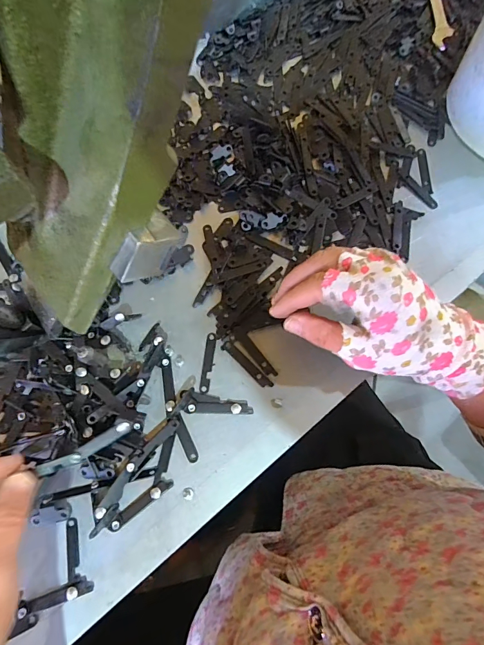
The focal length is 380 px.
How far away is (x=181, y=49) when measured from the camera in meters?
0.434

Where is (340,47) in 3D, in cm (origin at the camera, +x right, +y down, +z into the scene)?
(11.0, -30.6, 42.4)

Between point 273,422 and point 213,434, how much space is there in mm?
50

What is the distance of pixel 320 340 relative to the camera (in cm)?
26.3

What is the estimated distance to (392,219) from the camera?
36.3 cm

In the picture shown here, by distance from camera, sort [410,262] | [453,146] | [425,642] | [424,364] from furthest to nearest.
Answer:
1. [453,146]
2. [410,262]
3. [424,364]
4. [425,642]

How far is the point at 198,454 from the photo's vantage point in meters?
0.308

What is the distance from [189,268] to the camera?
1.155 feet

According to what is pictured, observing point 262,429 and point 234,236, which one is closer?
point 262,429

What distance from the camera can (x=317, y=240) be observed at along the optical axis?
35.7cm

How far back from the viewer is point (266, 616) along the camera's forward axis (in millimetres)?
251

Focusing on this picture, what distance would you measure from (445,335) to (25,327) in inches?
9.87

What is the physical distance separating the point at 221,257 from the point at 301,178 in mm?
115

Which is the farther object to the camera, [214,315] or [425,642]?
[214,315]

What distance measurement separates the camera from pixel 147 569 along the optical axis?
28.8cm

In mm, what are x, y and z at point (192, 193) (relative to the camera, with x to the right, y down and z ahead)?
(-48, -126, 371)

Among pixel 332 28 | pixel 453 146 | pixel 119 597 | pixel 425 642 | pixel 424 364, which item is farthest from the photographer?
pixel 332 28

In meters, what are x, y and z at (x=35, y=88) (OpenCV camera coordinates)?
(-0.057, -0.064, 0.105)

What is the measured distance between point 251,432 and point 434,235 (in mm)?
250

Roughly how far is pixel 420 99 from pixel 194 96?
0.793 feet

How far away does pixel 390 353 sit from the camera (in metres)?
0.245

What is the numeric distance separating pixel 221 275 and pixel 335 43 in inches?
12.17
